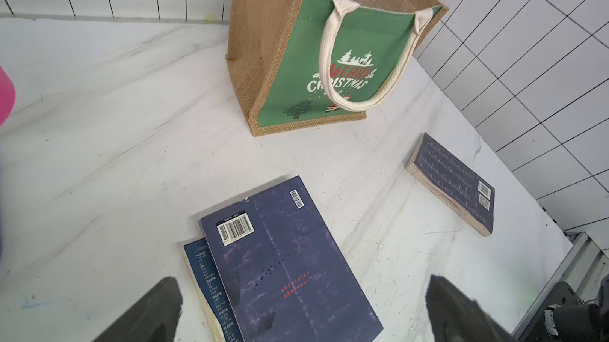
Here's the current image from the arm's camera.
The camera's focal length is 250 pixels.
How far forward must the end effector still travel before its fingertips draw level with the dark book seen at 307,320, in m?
0.106 meters.

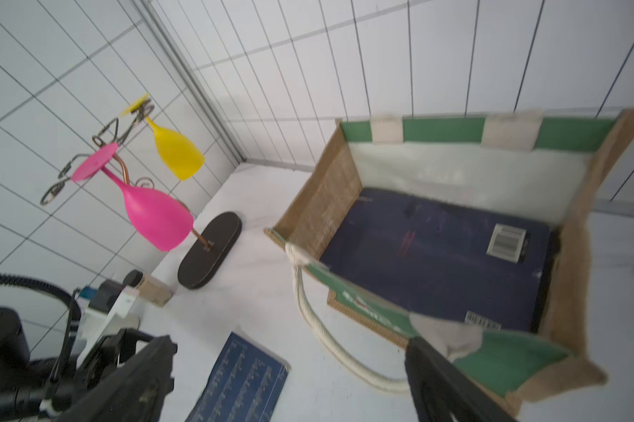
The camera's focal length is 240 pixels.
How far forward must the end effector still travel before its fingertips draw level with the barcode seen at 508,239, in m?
0.160 meters.

